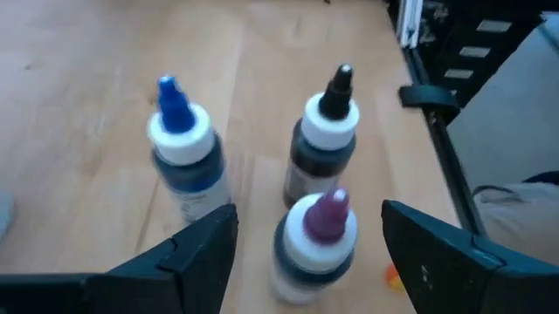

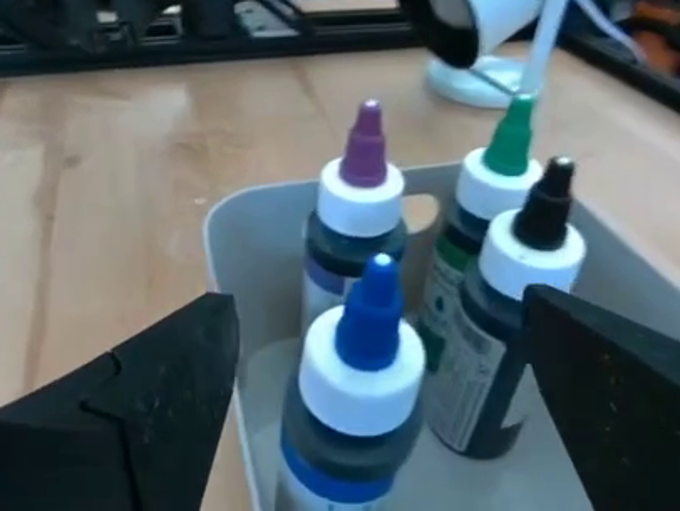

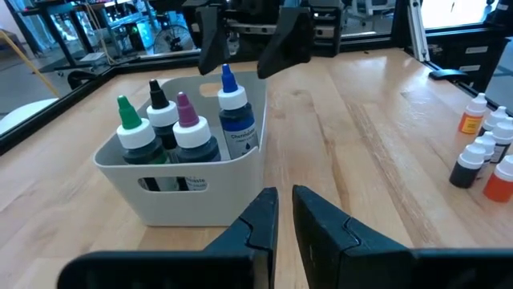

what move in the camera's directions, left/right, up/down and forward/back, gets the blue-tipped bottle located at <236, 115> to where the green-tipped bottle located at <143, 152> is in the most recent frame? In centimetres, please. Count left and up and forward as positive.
[+7.4, -3.5, -4.0]
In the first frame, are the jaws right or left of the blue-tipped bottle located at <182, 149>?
right
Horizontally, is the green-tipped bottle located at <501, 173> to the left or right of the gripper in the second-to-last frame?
right
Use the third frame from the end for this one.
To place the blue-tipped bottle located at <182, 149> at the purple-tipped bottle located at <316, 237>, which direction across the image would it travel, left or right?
right
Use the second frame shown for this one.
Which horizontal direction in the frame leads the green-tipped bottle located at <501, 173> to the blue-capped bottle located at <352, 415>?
left
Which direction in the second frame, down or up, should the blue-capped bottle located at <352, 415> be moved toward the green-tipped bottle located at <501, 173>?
up
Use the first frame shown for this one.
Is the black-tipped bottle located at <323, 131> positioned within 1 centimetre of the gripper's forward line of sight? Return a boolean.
false
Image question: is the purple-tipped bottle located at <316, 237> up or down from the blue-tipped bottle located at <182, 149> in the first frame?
down
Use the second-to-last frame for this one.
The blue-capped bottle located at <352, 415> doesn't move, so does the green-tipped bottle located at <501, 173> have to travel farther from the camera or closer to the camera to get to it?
closer
